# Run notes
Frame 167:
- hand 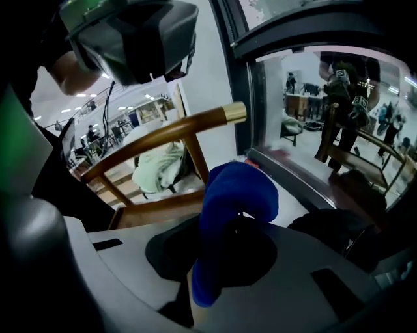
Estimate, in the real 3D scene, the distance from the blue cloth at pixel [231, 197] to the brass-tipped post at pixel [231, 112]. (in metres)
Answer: roughly 0.104 m
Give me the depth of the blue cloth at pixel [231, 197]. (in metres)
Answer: roughly 0.081 m
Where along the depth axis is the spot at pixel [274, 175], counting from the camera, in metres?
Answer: roughly 0.494 m
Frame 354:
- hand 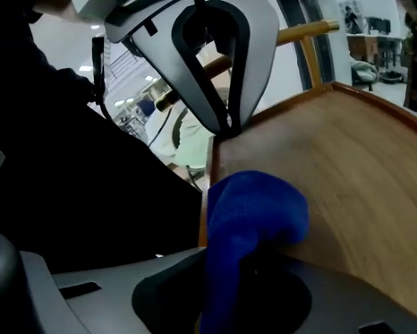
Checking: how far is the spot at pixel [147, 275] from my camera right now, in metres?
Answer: roughly 0.048 m
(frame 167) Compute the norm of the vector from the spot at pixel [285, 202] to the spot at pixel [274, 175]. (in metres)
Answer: roughly 0.162 m
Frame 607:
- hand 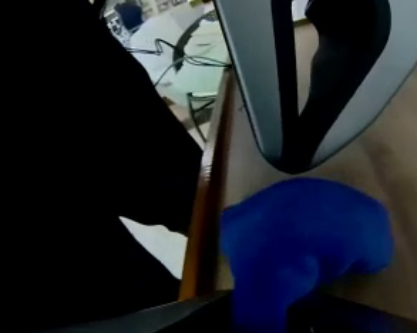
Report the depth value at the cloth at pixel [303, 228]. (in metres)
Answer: roughly 0.087 m
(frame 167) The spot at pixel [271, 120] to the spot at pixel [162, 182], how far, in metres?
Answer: roughly 0.892 m
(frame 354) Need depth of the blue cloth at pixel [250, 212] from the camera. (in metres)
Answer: roughly 0.082 m
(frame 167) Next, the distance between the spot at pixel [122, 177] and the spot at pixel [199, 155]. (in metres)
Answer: roughly 1.958 m
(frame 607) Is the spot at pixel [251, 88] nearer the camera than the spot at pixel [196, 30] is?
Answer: yes
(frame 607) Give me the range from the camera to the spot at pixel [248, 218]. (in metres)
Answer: roughly 0.103 m
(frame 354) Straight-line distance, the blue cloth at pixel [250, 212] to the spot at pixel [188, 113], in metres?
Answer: roughly 0.928 m
